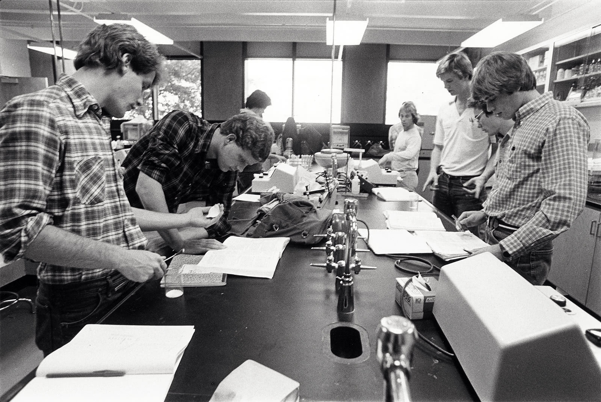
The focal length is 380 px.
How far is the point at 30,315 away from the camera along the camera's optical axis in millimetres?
2752

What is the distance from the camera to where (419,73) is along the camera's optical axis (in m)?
7.95

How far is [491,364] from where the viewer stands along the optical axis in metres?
0.69

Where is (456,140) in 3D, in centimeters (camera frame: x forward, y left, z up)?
(297, -123, 47)

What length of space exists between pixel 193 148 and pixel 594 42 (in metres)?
4.35

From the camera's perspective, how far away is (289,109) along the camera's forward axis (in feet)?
26.9

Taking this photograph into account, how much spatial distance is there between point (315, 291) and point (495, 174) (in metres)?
1.32

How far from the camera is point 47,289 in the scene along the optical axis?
1.27 meters

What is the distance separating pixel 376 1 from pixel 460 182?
160 inches

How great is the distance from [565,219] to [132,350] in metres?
1.51

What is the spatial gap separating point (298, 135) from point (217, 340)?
581 cm

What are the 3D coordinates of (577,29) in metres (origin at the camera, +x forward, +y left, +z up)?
(4.48, -3.27, 2.03)

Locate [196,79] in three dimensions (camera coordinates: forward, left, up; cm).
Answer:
(829, 227, 265)

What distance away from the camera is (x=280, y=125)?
26.1 ft

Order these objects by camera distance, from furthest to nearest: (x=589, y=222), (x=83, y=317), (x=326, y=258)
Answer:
1. (x=589, y=222)
2. (x=326, y=258)
3. (x=83, y=317)

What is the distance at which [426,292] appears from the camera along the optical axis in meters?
1.07

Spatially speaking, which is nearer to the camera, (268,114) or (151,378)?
(151,378)

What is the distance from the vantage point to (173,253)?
1.83 meters

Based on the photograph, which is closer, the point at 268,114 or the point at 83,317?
the point at 83,317

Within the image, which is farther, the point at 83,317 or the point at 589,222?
the point at 589,222

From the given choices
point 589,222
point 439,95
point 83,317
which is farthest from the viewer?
point 439,95

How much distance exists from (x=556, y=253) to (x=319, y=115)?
5691 mm

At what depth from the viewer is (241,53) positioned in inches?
315
